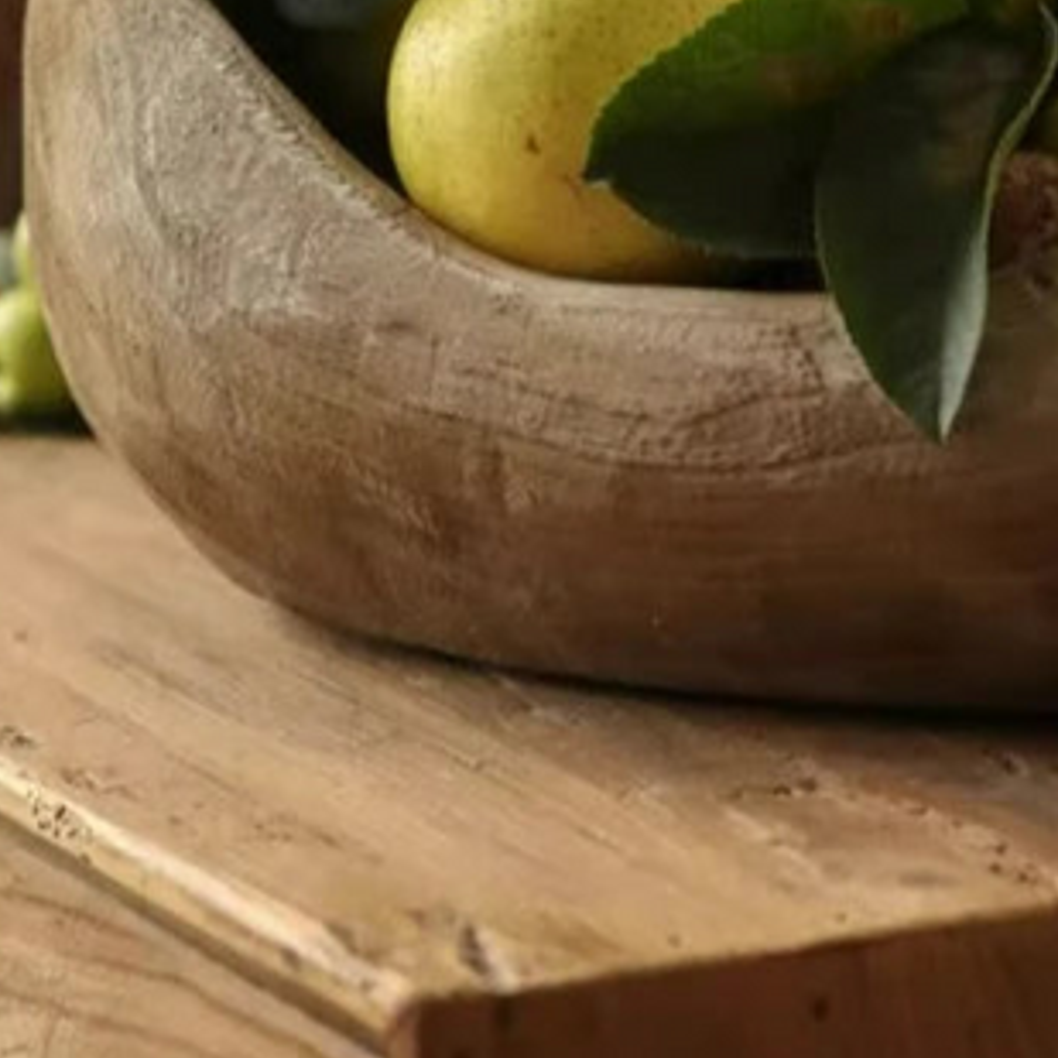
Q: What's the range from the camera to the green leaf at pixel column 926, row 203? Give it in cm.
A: 139.4 centimeters.
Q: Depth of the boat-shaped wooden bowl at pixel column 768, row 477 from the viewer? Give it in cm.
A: 140.0 centimeters.
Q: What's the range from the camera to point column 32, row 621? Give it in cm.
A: 152.5 centimeters.
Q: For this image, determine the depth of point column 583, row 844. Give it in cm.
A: 136.8 centimeters.
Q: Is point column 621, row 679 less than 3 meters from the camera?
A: Yes.
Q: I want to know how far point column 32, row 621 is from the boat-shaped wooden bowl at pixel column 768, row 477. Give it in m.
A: 0.204 meters.
